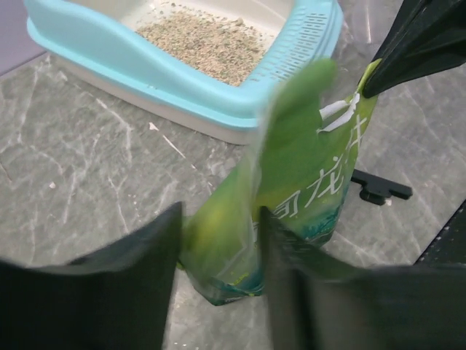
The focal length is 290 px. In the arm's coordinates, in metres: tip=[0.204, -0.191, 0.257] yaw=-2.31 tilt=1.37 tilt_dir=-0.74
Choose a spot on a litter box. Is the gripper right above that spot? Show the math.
Litter box: at (91, 36)
Spot straight below the gripper: (227, 281)
Error right in the picture ≈ -0.186 m
Error up in the picture ≈ 0.285 m
Picture right, in the arm's axes = (cos(yaw), sin(yaw)) = (cos(-2.31), sin(-2.31)) = (-0.674, -0.739)
Picture up, in the arm's axes = (-sin(yaw), cos(yaw)) = (0.739, -0.674)
Move = error right · picture right + error up · picture up = -0.186 · (-0.674, -0.739) + 0.285 · (0.739, -0.674) = (0.336, -0.055) m
Target = tip + move = (0.204, -0.191) + (0.336, -0.055) = (0.540, -0.246) m
Distance to move = √(0.336² + (-0.055)²) = 0.340 m
Lined up (within 0.02 m)? 0.340 ≥ 0.02, so no
